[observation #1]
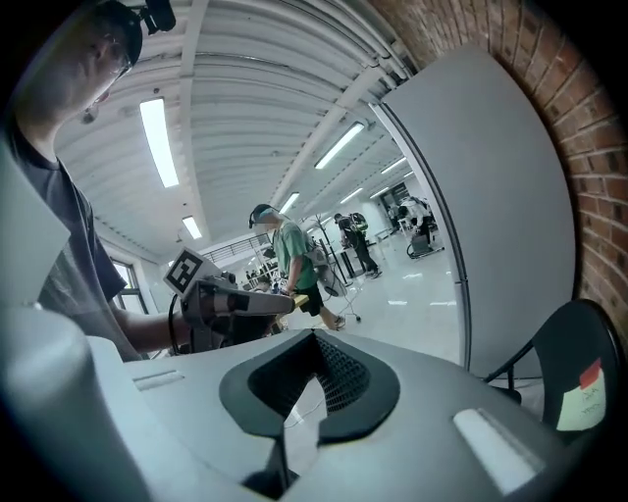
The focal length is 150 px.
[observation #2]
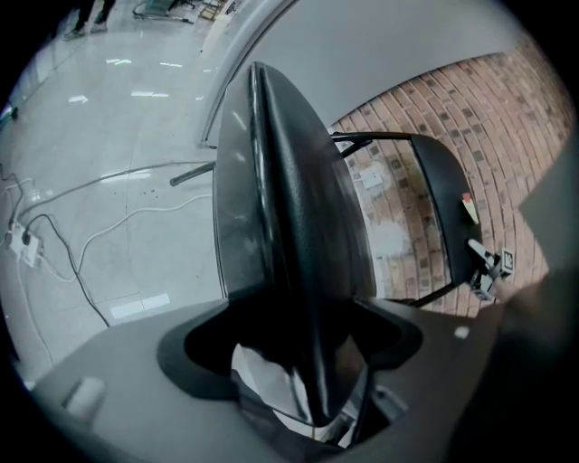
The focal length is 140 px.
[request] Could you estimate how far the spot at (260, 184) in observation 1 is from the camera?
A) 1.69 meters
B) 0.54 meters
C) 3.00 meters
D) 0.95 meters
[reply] C
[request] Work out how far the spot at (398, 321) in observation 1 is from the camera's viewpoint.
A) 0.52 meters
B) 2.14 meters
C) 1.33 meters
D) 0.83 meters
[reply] C
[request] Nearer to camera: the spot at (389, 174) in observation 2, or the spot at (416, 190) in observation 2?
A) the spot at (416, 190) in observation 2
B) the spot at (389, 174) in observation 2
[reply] A
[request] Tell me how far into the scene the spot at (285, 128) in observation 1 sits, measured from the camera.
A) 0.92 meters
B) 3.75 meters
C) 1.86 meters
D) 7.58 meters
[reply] C
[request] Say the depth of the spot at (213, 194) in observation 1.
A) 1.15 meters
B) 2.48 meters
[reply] B
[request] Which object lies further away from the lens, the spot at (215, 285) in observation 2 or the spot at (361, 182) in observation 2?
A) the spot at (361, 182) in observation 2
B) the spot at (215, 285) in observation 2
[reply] A
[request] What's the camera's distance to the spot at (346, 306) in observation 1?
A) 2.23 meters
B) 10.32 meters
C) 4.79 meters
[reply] A
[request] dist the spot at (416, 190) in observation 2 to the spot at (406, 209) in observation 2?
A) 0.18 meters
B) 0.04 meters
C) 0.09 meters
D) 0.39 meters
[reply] C
